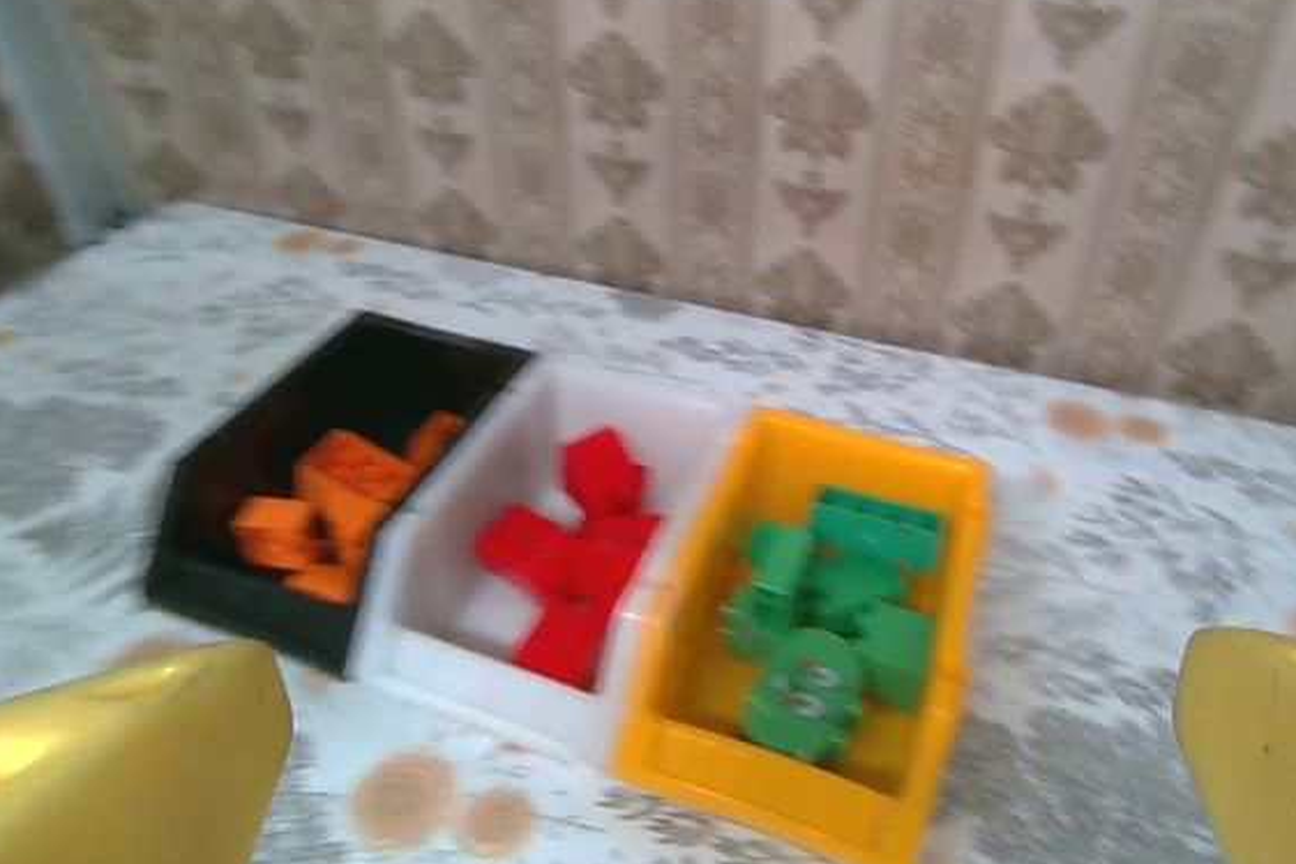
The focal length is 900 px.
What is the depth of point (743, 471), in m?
0.428
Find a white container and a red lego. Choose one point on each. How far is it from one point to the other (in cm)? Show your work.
White container: pixel (563, 399), depth ≈ 48.8 cm
Red lego: pixel (605, 480), depth ≈ 46.1 cm
Difference across the image ≈ 4.7 cm
Depth difference = 48.8 - 46.1 = 2.7 cm
Straight-line distance = sqrt(difference across the image^2 + depth difference^2) = sqrt(4.7^2 + 2.7^2) = 5.4 cm
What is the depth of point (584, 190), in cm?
66.2
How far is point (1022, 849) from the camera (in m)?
0.358
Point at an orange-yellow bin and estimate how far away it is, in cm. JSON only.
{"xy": [861, 814], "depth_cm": 32.6}
